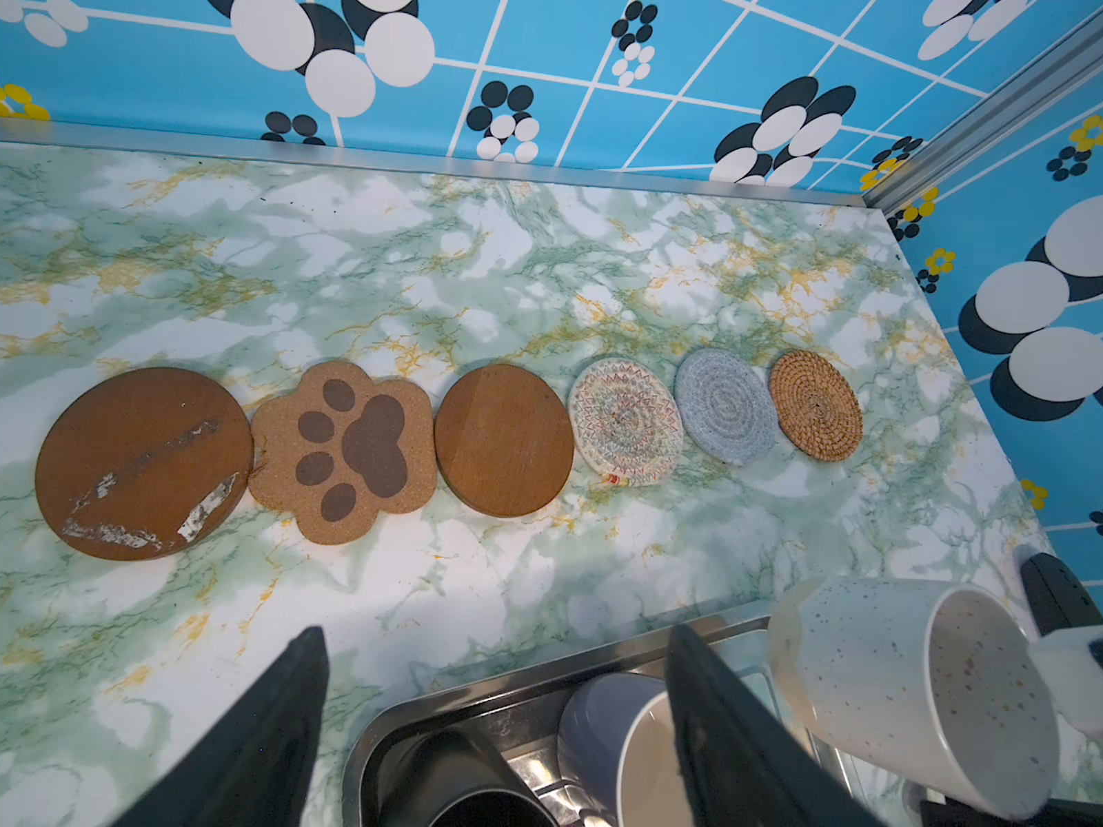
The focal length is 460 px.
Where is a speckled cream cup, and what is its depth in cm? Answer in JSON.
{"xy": [901, 686], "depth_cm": 21.1}
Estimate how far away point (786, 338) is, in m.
0.488
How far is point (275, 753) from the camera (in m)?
0.075
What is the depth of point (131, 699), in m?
0.250
